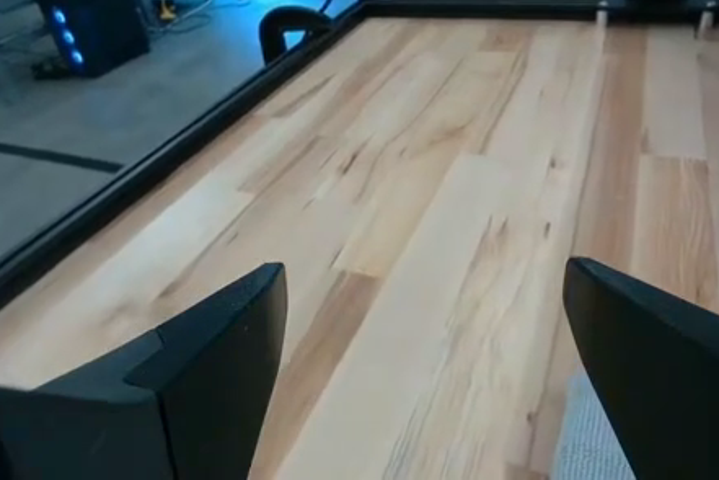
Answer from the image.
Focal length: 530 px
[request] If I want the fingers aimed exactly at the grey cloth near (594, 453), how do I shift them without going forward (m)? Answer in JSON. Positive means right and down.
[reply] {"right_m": 0.072, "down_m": 0.104}
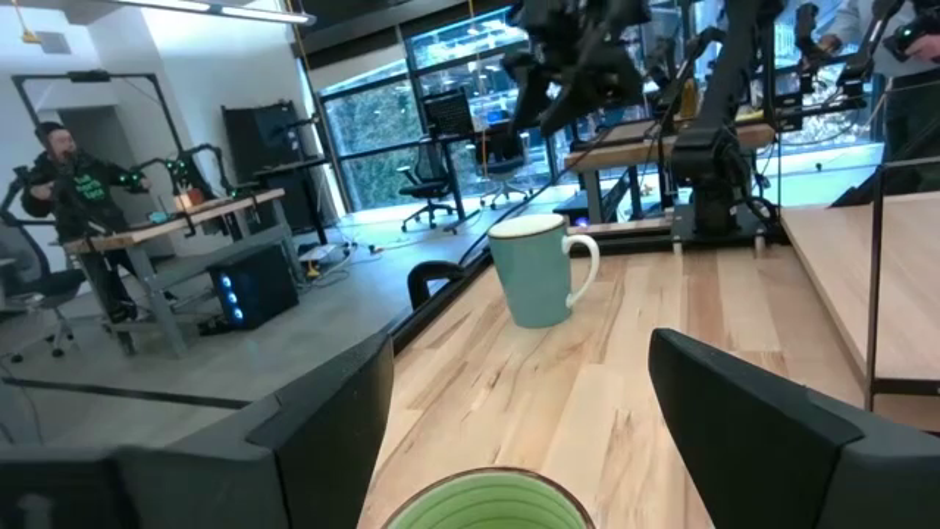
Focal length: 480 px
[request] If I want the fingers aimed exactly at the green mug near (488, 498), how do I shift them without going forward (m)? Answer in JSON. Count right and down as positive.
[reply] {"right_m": -0.004, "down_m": 0.107}
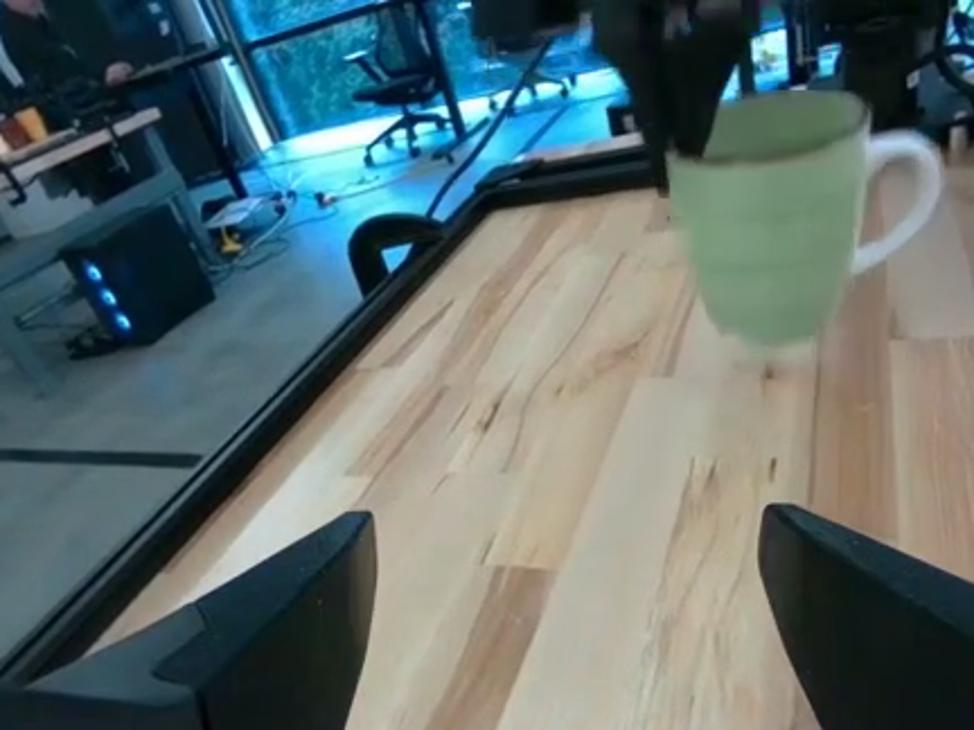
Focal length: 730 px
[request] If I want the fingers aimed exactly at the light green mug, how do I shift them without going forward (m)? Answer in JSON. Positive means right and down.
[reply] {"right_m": 0.103, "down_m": -0.037}
